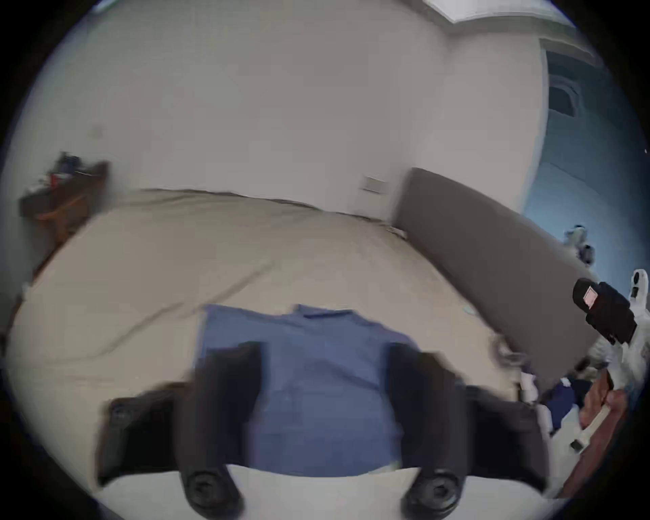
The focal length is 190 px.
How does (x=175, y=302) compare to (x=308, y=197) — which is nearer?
(x=175, y=302)

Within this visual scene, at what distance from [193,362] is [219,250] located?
435 millimetres

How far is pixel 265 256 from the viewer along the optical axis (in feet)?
2.25

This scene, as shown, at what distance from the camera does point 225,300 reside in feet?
1.53

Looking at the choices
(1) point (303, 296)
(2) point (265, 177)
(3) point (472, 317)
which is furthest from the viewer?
(2) point (265, 177)

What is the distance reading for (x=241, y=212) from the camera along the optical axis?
95.8 cm

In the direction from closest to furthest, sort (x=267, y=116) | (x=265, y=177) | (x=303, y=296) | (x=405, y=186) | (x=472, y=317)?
(x=303, y=296)
(x=472, y=317)
(x=267, y=116)
(x=265, y=177)
(x=405, y=186)

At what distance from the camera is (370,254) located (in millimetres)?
946

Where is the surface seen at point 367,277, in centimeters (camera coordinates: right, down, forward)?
(16.7, 6.8, 75.3)

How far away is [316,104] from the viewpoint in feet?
2.94

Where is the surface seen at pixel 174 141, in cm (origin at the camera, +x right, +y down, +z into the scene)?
(-94.4, -74.7, 79.7)

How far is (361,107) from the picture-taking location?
3.107ft

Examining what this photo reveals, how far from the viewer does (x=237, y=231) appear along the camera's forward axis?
2.572ft

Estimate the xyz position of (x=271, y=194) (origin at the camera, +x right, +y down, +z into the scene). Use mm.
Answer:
(-355, -434, 1178)

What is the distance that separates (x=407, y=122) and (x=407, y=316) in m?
1.27

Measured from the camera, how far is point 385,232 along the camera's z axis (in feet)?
4.33

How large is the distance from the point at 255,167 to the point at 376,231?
0.90 m

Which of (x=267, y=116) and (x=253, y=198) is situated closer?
(x=267, y=116)

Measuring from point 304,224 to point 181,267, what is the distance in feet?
2.18

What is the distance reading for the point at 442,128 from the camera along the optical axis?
3.321 ft

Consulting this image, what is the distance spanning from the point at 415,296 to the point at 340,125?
3.473ft

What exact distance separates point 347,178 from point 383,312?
95.3cm
